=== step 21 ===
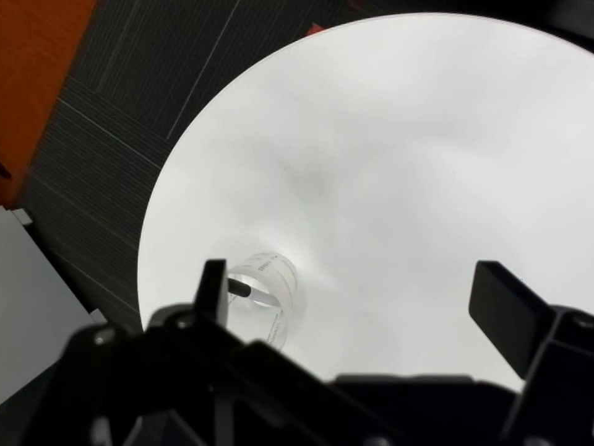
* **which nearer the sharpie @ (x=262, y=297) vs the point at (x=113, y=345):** the point at (x=113, y=345)
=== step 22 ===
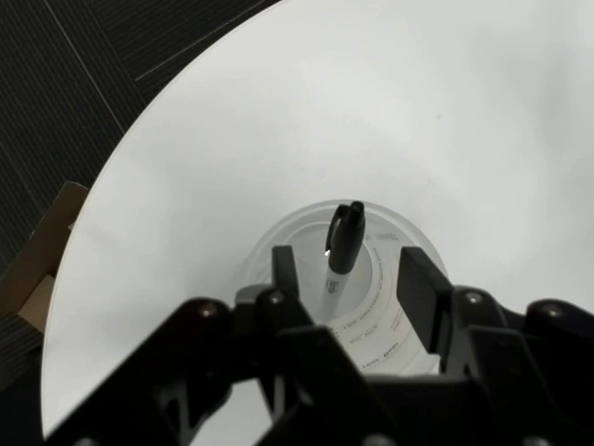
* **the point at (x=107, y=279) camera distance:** 30.7 centimetres
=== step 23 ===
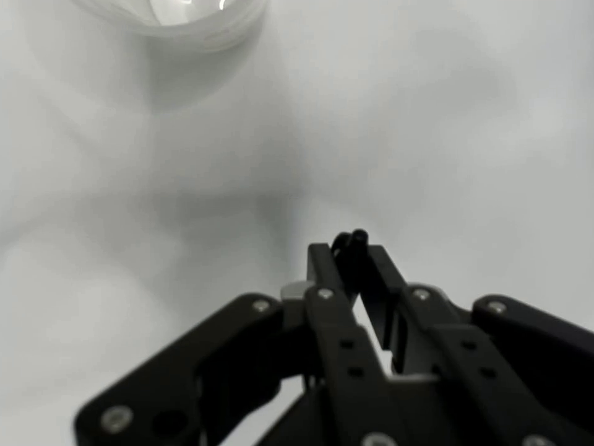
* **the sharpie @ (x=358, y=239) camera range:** 16.6 centimetres
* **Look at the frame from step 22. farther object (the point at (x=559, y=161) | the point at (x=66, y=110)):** the point at (x=66, y=110)
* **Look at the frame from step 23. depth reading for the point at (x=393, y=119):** 26.6 centimetres
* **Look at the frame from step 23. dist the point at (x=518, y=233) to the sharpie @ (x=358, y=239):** 16.1 centimetres
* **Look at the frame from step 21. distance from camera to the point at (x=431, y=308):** 48.7 centimetres
